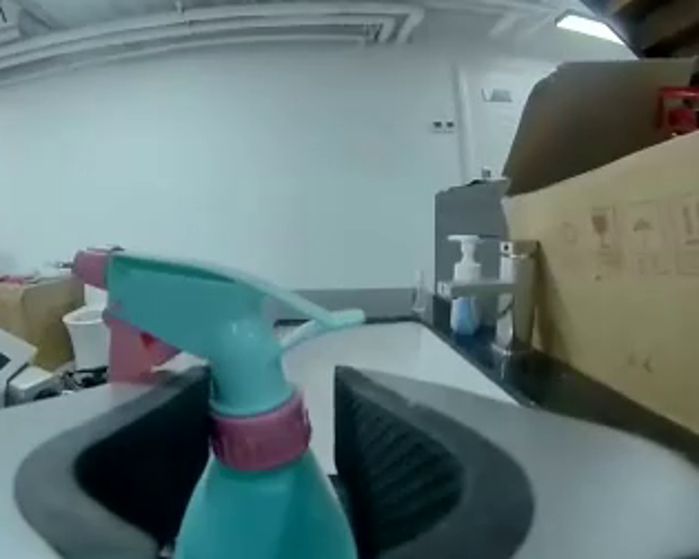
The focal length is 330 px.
Estimate depth: the point at (447, 251). In meters, please. Roughly is fine.
1.3

What is the distance between the point at (56, 114) and the point at (447, 251), measured point to point (meters)? Roughly is fine.
3.1

For this image, is the point at (294, 180) less than 1.3 meters away from the camera?
no

Where along the depth axis is the point at (431, 47), counting from the camera (meters)? Roughly is fine.
2.4

